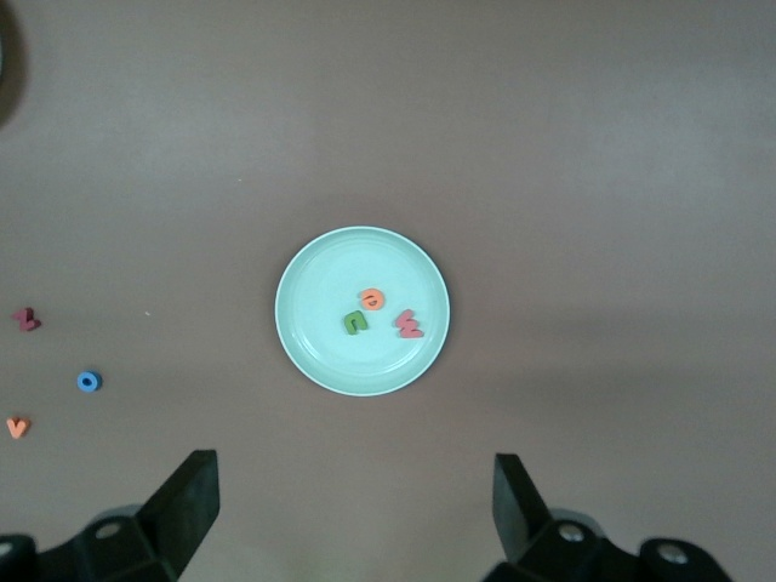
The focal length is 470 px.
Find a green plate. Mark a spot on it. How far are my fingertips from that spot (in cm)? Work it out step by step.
Where the fingertips would meet: at (360, 463), depth ≈ 16.4 cm
Green plate: at (318, 340), depth ≈ 56.0 cm
Ahead = object depth - fingertip depth = 56.0 - 16.4 = 39.6 cm
Right of the fingertips ≈ -7.6 cm
Down from the fingertips ≈ -0.4 cm
Distance = sqrt(ahead^2 + right^2 + down^2) = sqrt(39.6^2 + (-7.6)^2 + (-0.4)^2) = 40.3 cm
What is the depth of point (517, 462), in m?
0.138
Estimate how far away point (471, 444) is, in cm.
58.8
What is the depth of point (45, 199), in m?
0.539
